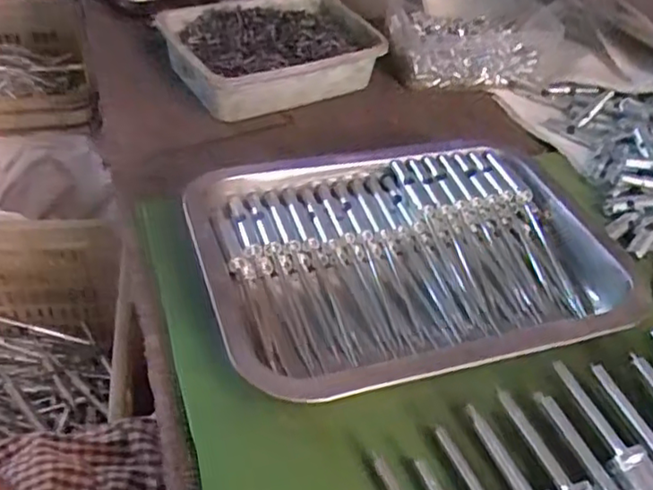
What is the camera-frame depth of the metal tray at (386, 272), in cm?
41.3
